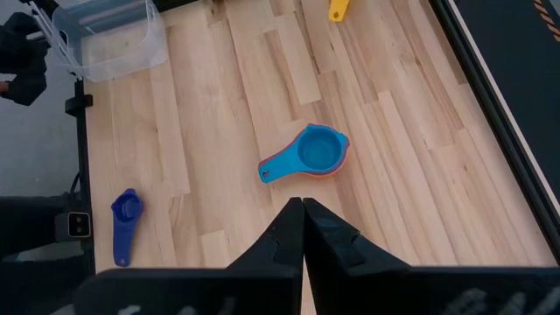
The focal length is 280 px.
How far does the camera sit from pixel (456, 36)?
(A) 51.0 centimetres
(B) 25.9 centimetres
A

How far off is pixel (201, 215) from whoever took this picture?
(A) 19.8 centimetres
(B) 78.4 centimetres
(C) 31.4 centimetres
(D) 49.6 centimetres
D

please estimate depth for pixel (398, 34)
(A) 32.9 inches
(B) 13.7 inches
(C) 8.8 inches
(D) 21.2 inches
D

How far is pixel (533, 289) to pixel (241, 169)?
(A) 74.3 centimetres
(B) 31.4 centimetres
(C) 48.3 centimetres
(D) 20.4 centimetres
C

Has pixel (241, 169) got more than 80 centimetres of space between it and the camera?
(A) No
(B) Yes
A

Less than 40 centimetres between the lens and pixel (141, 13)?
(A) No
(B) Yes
A

